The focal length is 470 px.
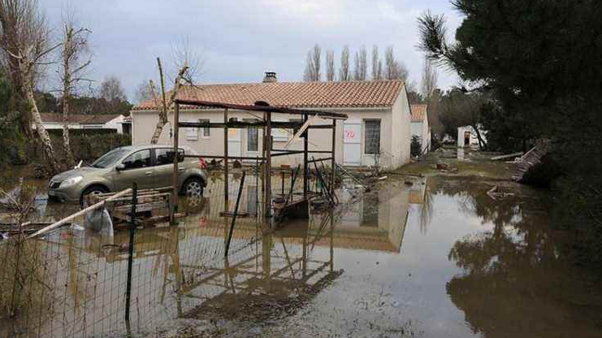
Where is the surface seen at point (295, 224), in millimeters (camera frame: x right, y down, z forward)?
(-123, 1193, 10094)

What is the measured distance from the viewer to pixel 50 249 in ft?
25.3

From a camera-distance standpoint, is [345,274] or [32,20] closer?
[345,274]

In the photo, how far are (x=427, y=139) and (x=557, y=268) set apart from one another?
34177 millimetres

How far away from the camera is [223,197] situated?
547 inches

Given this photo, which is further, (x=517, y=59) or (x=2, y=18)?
(x=2, y=18)

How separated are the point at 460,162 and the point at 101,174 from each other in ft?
74.2

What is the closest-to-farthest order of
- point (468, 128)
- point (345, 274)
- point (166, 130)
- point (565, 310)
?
point (565, 310), point (345, 274), point (166, 130), point (468, 128)

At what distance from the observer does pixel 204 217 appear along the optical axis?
423 inches

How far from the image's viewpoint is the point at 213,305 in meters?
5.44

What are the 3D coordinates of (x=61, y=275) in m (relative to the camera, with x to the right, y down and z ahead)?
(-3.23, 1.44, 6.32)

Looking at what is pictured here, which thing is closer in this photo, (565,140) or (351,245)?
(565,140)

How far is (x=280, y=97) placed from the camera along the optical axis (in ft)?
78.7

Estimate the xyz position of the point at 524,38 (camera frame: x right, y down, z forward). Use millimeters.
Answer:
(2366, -1381, 4998)

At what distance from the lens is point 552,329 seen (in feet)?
16.1

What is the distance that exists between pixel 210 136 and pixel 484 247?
17348mm

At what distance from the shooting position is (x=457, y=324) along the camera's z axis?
16.5 feet

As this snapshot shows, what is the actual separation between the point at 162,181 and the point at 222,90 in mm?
15299

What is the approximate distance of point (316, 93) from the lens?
79.2 feet

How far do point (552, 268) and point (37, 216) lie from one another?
10.2 m

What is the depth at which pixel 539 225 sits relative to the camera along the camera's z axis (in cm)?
1053

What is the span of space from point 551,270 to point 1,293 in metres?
7.28

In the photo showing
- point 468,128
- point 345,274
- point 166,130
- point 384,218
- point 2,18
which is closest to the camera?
point 345,274
